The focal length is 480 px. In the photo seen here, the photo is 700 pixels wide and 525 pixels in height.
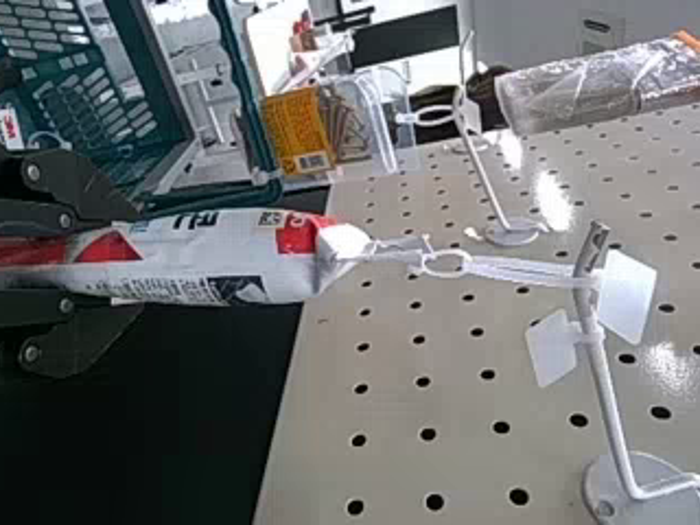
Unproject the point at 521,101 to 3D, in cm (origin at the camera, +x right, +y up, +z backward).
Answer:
(8.9, 8.4, -24.8)

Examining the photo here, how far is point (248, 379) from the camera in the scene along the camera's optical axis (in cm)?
25.1

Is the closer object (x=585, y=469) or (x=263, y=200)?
(x=585, y=469)

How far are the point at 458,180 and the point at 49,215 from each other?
34.2 centimetres

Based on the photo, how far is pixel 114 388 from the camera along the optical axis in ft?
0.882

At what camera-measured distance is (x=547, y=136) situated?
0.438 m

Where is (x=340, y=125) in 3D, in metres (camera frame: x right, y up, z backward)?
(-0.006, 0.082, -0.285)

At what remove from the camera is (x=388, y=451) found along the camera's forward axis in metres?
0.195

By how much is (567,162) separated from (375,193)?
0.519ft

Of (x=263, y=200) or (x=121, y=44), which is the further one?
(x=121, y=44)

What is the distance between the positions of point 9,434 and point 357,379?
19.8 centimetres

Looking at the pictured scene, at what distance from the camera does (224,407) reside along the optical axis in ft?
0.779

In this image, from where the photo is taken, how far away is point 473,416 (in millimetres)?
200

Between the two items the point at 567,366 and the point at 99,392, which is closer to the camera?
the point at 567,366

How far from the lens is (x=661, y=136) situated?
0.383 metres

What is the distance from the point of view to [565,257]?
10.95 inches

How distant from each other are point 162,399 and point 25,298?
164 millimetres
